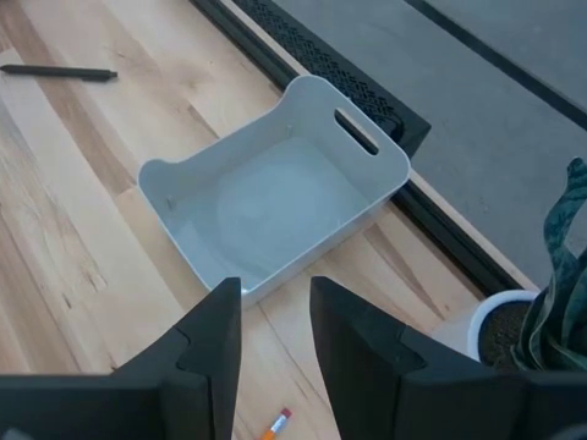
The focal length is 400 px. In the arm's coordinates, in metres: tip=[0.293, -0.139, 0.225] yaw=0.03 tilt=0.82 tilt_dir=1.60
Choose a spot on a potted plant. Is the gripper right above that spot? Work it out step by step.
Potted plant: pixel (555, 329)
Where the gripper would land: (247, 376)
Gap right in the image ≈ 0.164 m
Gap up in the image ≈ 0.012 m
Image right, in the arm's axes = (cos(yaw), sin(yaw)) = (cos(0.03), sin(0.03)) = (1.000, 0.030)
Image up, in the arm's axes = (-sin(yaw), cos(yaw)) = (-0.030, 1.000)
Move = gap right × image right + gap up × image up = 0.164 × (1.000, 0.030) + 0.012 × (-0.030, 1.000) = (0.164, 0.017) m
Target = tip + move = (0.293, -0.139) + (0.164, 0.017) = (0.457, -0.122) m
Distance to move = √(0.164² + 0.017²) = 0.165 m
Lined up (within 0.02 m)? 0.165 ≥ 0.02, so no
